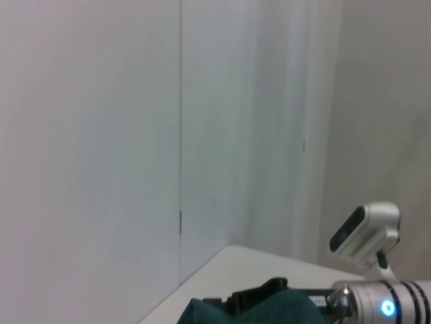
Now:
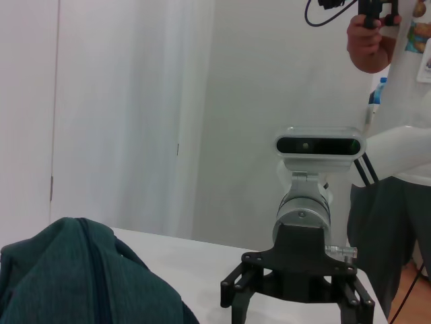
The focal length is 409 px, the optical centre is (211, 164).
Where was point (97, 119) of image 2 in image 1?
[221, 144]
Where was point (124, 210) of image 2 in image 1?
[249, 223]
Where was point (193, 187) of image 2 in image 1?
[320, 181]
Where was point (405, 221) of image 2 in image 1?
out of view
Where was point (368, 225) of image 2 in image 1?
out of view
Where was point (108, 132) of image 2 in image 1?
[231, 154]
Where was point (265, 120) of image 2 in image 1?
[406, 105]
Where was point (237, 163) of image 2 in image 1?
[371, 153]
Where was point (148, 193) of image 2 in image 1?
[273, 200]
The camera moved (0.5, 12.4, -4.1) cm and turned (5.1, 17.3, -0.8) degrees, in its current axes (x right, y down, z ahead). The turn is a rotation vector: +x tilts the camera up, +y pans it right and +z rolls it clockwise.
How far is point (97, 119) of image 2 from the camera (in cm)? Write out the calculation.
Same point in image 1: (221, 144)
Lens distortion: small
With the camera's turn undone = (221, 144) rotated by (-5.1, -17.3, 0.8) degrees = (94, 180)
Disparity in y = 180 - 119 = 61 px
Pixels from centre = 180 - 164 = 16 px
Depth = (focal length * move down - pixels from centre * move ahead) / disparity = (409 * 12.4 - 16 * (-4.1)) / 61 = (5071.6 - (-65.6)) / 61 = 5137.2 / 61 = 84.2 cm
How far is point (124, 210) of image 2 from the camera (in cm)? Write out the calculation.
Same point in image 1: (249, 223)
Lens distortion: small
With the camera's turn undone = (249, 223) rotated by (-5.1, -17.3, 0.8) degrees = (122, 262)
Disparity in y = 262 - 210 = 52 px
Pixels from centre = 262 - 164 = 98 px
Depth = (focal length * move down - pixels from centre * move ahead) / disparity = (409 * 12.4 - 98 * (-4.1)) / 52 = (5071.6 - (-401.8)) / 52 = 5473.4 / 52 = 105.3 cm
